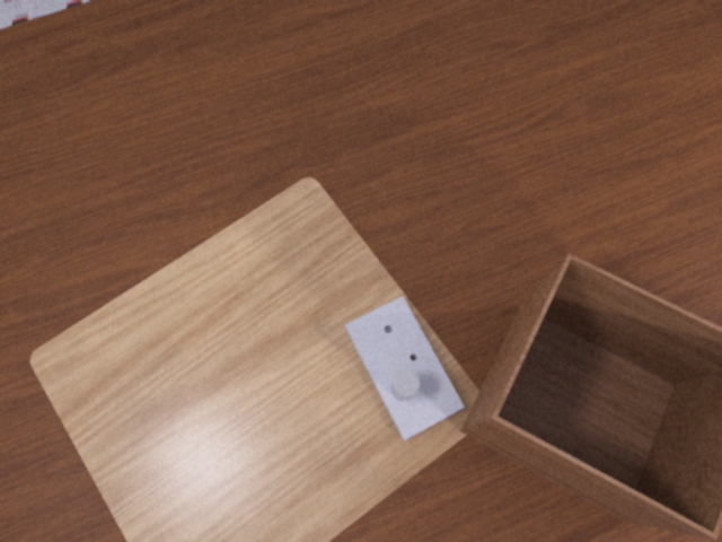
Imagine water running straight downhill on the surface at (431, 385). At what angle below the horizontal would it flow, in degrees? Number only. 0
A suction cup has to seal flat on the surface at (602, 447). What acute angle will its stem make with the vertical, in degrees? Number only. 0
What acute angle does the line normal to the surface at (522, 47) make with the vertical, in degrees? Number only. 0
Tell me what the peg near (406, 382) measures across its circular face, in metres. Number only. 0.018
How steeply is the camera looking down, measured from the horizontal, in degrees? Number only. 72
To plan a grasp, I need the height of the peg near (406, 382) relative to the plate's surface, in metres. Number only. 0.034
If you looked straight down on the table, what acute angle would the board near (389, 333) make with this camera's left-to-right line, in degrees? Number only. 63
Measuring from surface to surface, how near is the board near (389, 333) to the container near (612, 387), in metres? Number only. 0.005
